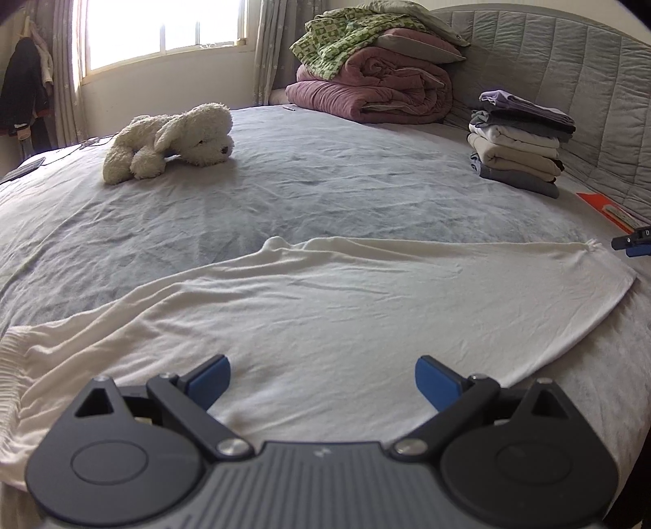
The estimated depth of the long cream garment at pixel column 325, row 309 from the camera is 20.7 centimetres.
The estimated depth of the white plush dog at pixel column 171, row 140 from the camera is 44.1 centimetres.
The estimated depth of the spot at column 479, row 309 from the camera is 21.3 centimetres.
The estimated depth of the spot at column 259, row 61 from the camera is 183.3 centimetres.
